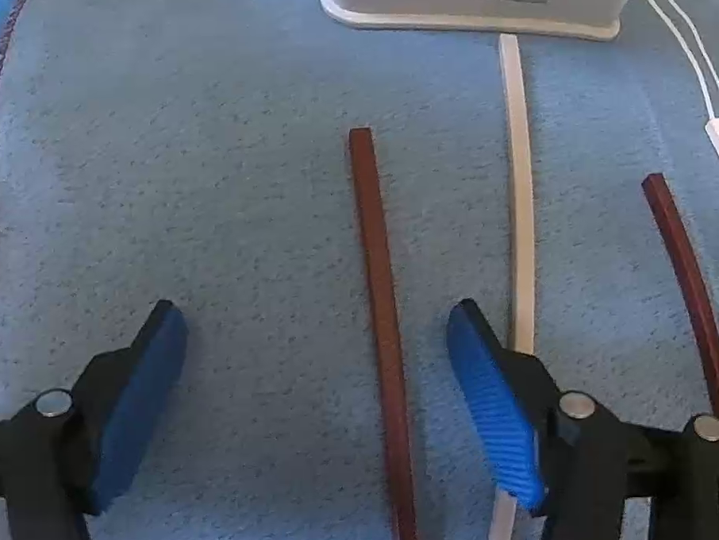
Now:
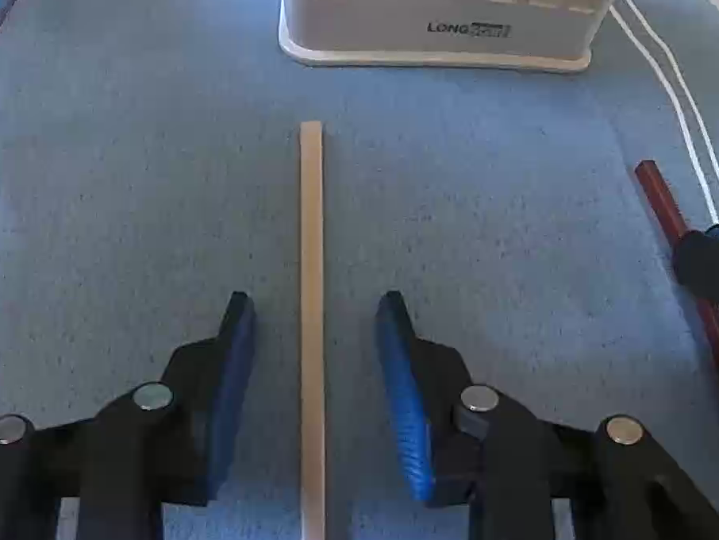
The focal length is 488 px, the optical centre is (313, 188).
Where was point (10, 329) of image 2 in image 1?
[63, 304]
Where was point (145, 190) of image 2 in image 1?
[200, 154]
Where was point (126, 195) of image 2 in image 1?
[180, 159]
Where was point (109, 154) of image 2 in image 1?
[158, 118]
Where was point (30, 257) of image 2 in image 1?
[80, 227]
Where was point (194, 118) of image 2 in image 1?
[244, 80]
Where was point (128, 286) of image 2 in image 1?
[189, 252]
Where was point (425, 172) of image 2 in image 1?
[478, 133]
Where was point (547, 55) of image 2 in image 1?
[582, 22]
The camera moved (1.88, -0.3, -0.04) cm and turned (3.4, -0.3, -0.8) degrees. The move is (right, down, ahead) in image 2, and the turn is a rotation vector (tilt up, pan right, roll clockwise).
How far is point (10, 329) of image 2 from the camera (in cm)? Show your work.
Match in image 1: (63, 304)
Lens distortion: too large to triangulate
Depth ≈ 11.6 cm
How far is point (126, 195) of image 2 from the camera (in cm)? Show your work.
Match in image 1: (180, 159)
Lens distortion: too large to triangulate
Depth ≈ 14.4 cm
